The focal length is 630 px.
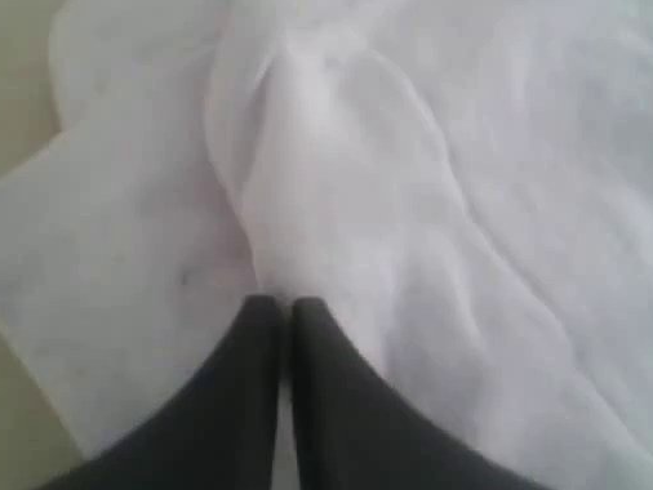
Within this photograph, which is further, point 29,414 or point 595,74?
point 595,74

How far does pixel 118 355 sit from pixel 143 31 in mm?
86

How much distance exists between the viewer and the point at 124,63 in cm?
16.5

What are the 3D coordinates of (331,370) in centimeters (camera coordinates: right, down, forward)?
(0.1, 1.9, 9.9)

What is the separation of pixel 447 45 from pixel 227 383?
0.126m

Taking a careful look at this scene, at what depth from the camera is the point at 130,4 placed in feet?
0.552

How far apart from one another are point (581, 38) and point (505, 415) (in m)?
0.115

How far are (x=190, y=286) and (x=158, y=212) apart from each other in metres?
0.021

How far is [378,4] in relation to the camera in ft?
0.588

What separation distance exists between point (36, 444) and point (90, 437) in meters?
0.013

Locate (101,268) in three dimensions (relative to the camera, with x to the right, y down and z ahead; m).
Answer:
(-0.054, 0.006, 0.151)

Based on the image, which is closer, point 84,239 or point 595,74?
point 84,239

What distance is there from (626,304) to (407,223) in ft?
0.210

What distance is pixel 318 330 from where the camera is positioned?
0.373 ft

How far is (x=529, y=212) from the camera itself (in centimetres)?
17.6

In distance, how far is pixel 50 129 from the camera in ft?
0.517

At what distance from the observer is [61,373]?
0.478 ft

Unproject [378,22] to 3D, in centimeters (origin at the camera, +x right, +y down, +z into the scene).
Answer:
(1.5, -6.3, 17.8)

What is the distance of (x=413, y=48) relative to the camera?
178 millimetres

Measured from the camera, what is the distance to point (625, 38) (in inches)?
7.83
